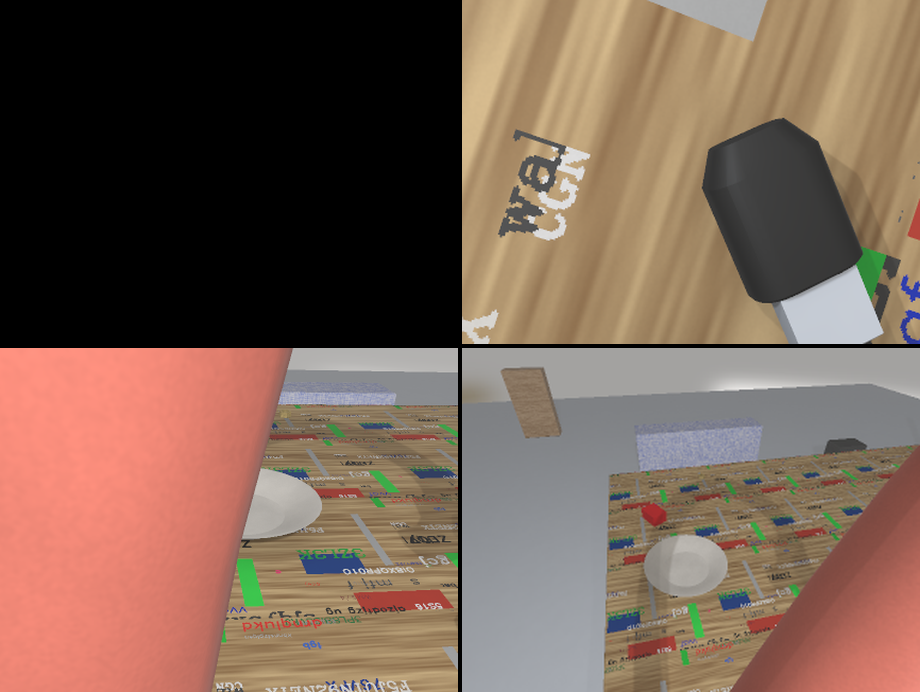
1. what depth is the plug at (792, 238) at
Approximately 12 cm.
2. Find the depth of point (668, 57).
Approximately 13 cm.
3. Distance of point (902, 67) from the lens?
Approximately 14 cm.
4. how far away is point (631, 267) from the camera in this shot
Approximately 13 cm.
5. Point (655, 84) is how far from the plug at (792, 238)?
Approximately 4 cm.
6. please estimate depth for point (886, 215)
Approximately 14 cm.
